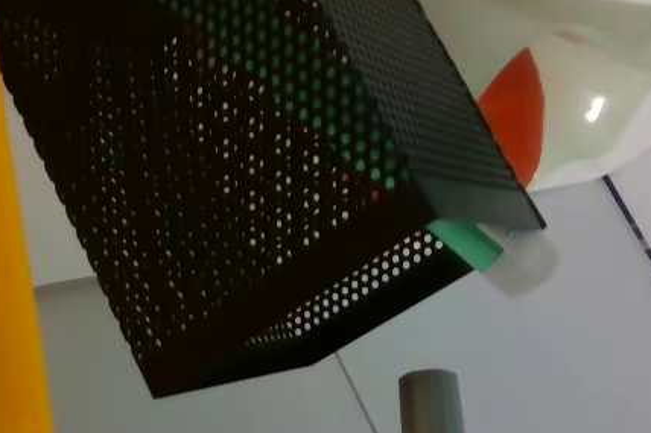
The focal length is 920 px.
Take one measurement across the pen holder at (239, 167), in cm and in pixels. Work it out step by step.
Actual size ≈ 9.5 cm
Opposite edges: (68, 214), (439, 40)
Size in pixels = sqrt((439 - 68)^2 + (214 - 40)^2) = 410 px
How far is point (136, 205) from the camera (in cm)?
19.2
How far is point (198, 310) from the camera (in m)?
0.184
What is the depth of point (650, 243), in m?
0.800
